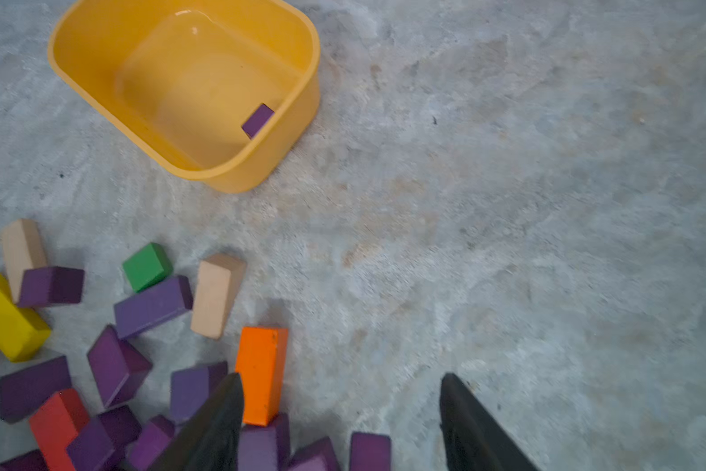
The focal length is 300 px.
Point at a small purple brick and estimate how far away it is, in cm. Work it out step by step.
Pixel: (163, 302)
Opposite edges: (144, 290), (160, 323)
Span in pixels = √((160 − 144)² + (323 − 290)²) = 37 px
Real span ≈ 2.9 cm
Depth = focal length × real span / span in pixels = 300 × 2.9 / 37 = 23.5 cm
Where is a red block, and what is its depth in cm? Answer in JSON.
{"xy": [61, 417], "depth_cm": 23.6}
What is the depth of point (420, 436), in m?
0.223
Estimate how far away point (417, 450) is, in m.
0.220
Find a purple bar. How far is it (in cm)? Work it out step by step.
Pixel: (258, 113)
Opposite edges: (245, 133), (268, 107)
Span in pixels = √((268 − 245)² + (133 − 107)²) = 35 px
Real span ≈ 3.0 cm
Depth = focal length × real span / span in pixels = 300 × 3.0 / 35 = 25.7 cm
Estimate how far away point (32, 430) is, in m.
0.234
